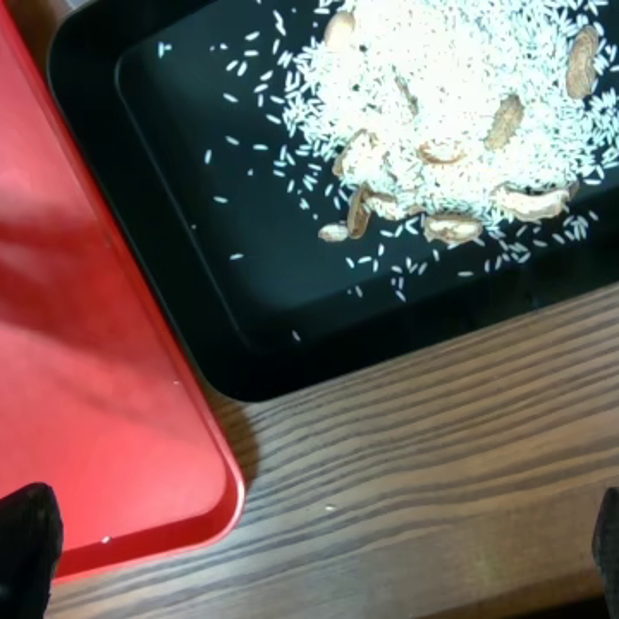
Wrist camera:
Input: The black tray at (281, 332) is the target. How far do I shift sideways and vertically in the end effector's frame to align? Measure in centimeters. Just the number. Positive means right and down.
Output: (-2.6, 6.5)
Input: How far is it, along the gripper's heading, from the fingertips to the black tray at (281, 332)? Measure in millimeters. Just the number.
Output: 196
